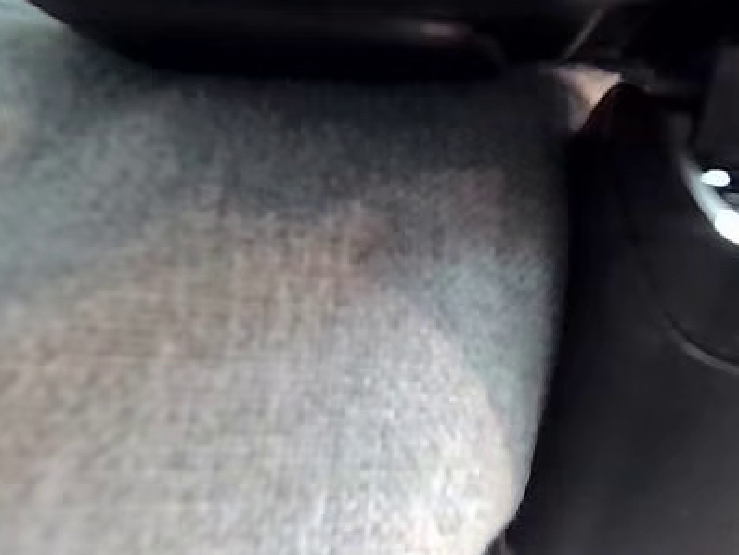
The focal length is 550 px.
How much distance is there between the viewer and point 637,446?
5.9 cm

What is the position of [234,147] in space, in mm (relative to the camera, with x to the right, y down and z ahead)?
(-14, -14, 62)

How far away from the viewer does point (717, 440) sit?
5.6cm

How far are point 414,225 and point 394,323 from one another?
1.1 cm

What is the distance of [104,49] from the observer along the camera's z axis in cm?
6.4

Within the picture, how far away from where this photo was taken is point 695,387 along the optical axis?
0.174ft

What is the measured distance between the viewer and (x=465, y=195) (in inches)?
2.40

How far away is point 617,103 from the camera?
58 millimetres

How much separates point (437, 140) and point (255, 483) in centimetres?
4.0

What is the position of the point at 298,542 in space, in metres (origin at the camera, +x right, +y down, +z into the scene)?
(-0.006, 0.023, 0.051)

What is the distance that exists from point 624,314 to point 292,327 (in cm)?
3.4

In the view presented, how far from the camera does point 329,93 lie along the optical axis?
64 millimetres

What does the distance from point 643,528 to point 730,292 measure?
1.33 inches

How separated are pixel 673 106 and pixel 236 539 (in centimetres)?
5.7

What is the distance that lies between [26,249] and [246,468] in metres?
0.029

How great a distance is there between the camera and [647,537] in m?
0.066

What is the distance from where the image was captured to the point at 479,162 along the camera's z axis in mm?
62

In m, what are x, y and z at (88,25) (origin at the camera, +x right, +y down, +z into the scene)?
(-0.028, -0.026, 0.059)
